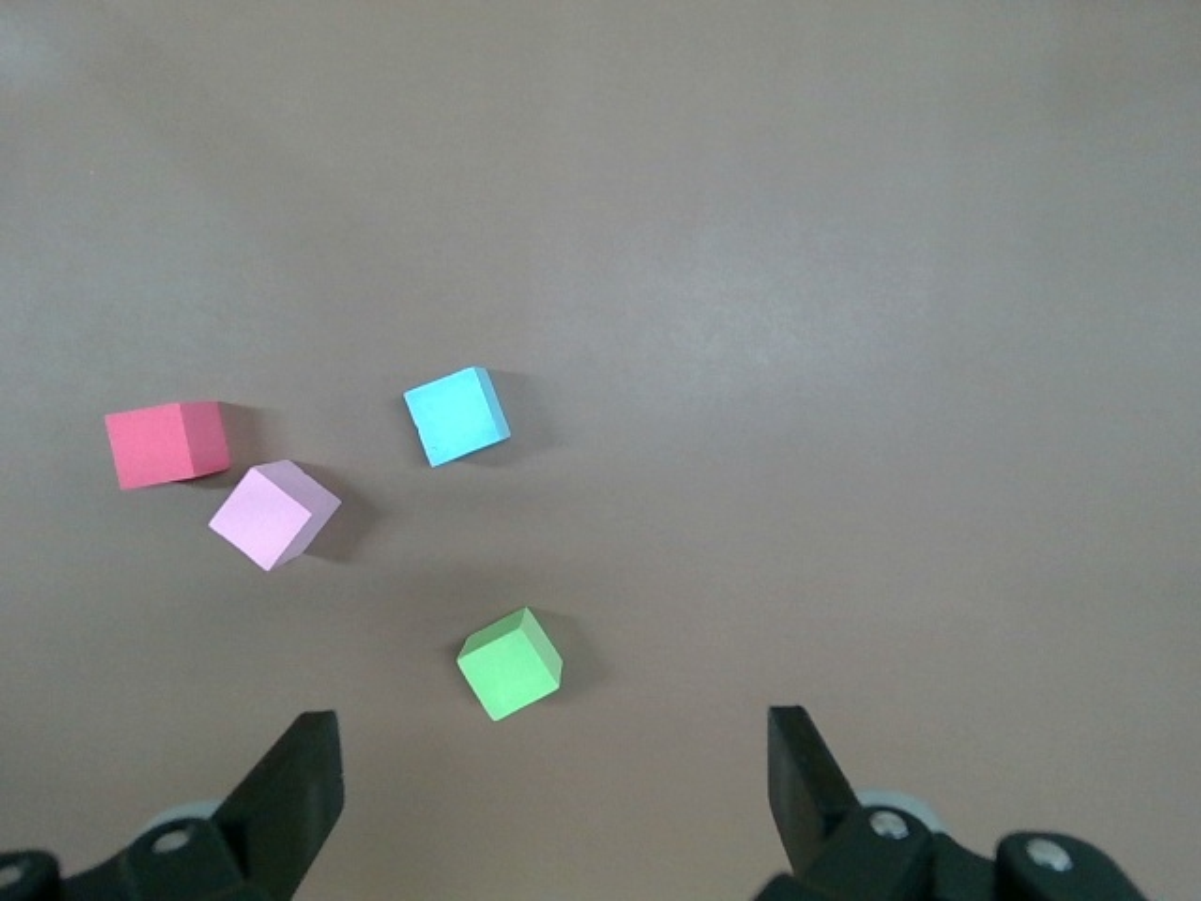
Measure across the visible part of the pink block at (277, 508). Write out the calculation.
Physical size ≈ 7.6 cm
Edge pixels: (244, 551), (304, 475)
Size in pixels = √((304 - 244)² + (551 - 475)²) = 97 px
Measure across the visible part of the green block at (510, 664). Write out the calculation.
Physical size ≈ 7.1 cm
Edge pixels: (471, 687), (549, 642)
Size in pixels = √((549 - 471)² + (687 - 642)²) = 90 px
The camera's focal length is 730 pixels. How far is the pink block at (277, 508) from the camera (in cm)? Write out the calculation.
Distance = focal length · physical size / size in pixels = 730 · 7.6 / 97 = 57.2 cm
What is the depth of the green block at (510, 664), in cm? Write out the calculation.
Distance = focal length · physical size / size in pixels = 730 · 7.1 / 90 = 57.6 cm
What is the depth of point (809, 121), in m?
0.59
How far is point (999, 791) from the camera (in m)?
0.64
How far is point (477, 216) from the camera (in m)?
0.60
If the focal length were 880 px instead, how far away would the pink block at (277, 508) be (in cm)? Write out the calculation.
Distance = focal length · physical size / size in pixels = 880 · 7.6 / 97 = 68.9 cm
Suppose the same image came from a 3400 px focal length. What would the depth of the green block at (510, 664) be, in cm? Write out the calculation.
Distance = focal length · physical size / size in pixels = 3400 · 7.1 / 90 = 268.2 cm
